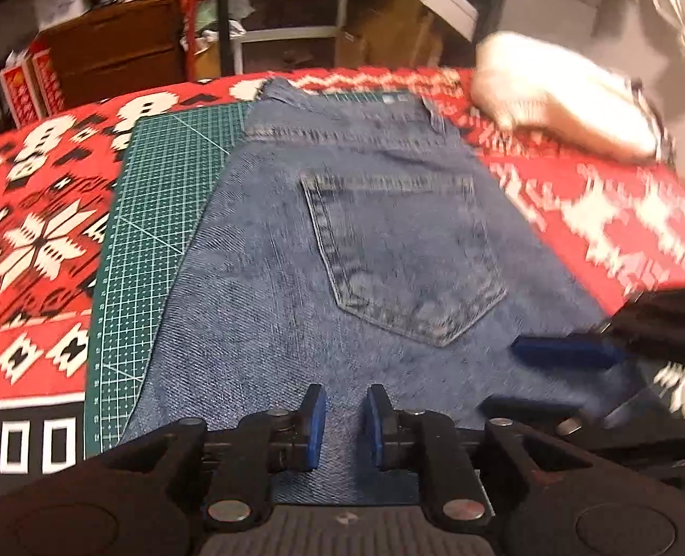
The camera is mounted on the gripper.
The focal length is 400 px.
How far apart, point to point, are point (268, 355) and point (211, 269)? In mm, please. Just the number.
60

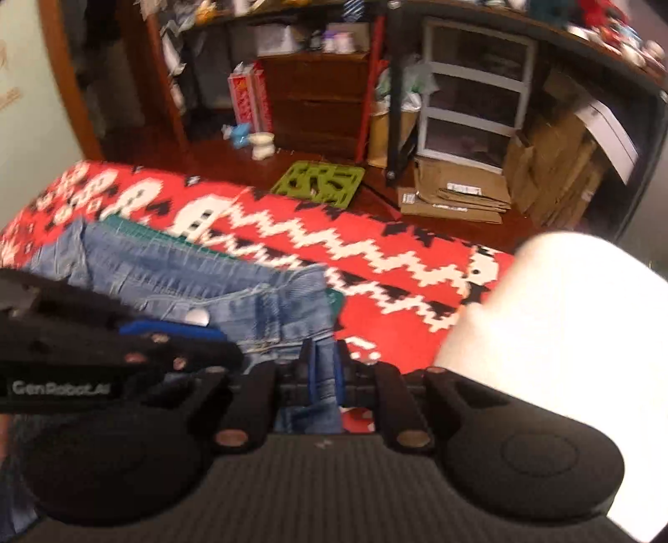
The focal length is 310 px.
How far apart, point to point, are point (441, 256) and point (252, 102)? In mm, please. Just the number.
1547

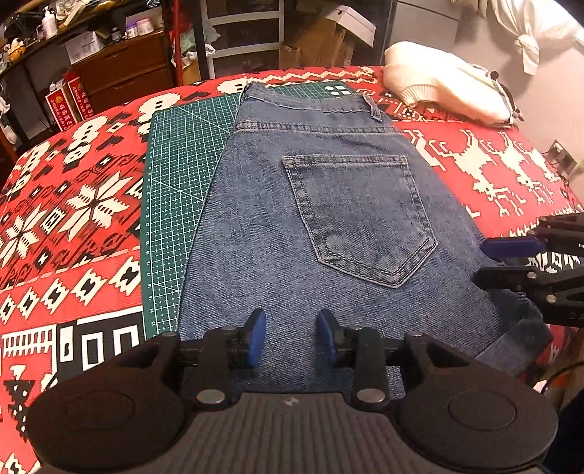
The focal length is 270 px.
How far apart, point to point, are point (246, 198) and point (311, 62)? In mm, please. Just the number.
1397

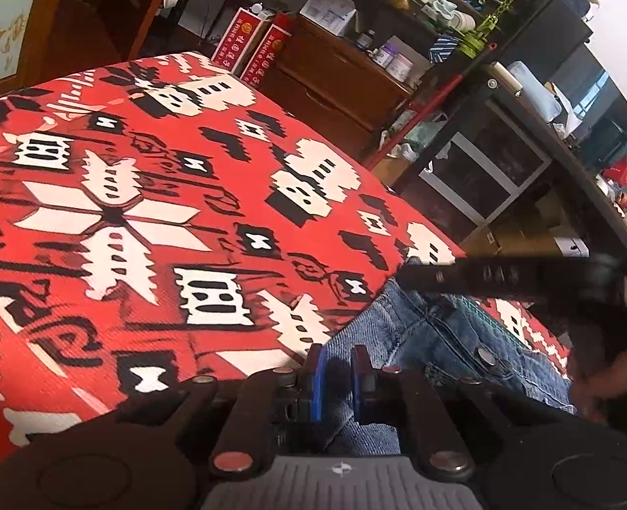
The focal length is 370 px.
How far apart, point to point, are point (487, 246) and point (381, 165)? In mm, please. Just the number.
575

